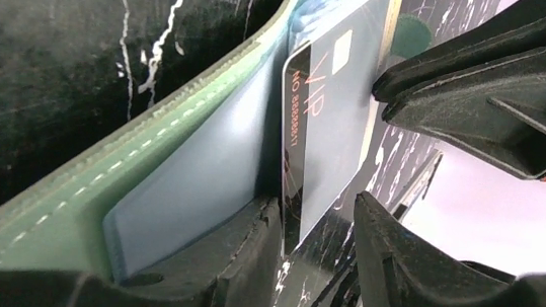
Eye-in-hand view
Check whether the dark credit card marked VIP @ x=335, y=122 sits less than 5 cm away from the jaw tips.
Yes.
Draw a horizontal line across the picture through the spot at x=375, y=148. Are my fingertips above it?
No.
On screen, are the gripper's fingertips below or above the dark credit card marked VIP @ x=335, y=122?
Below.
